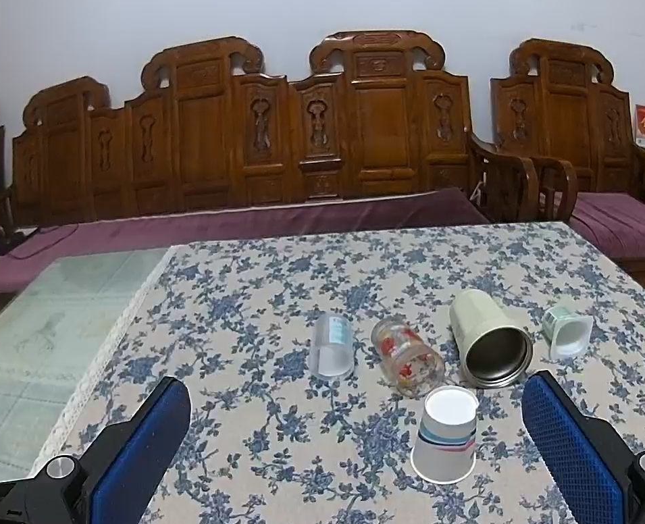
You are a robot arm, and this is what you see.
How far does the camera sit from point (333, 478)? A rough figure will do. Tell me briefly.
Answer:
Roughly 39 centimeters.
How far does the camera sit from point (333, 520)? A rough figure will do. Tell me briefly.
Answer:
Roughly 34 centimeters.
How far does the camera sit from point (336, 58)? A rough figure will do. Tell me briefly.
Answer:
Roughly 148 centimeters.
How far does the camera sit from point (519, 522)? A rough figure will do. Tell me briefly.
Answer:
Roughly 30 centimeters.
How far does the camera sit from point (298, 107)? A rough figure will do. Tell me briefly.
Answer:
Roughly 152 centimeters.
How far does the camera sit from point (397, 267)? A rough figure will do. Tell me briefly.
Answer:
Roughly 80 centimeters.
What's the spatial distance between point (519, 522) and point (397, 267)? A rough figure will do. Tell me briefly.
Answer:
Estimated: 55 centimeters.
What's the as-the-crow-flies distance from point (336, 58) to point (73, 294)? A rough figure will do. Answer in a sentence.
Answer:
It comes to 124 centimeters.
